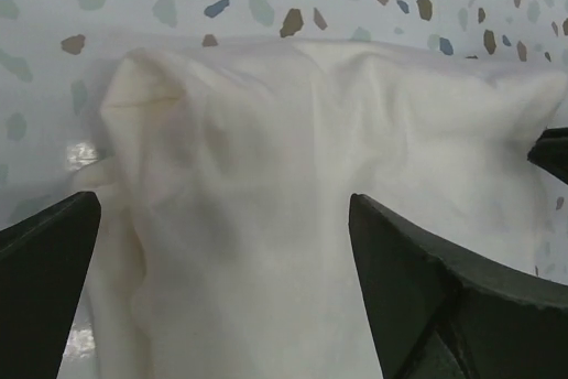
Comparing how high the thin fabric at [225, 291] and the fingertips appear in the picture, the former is lower.
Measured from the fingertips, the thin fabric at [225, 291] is 54 mm away.
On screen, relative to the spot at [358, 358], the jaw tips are higher.
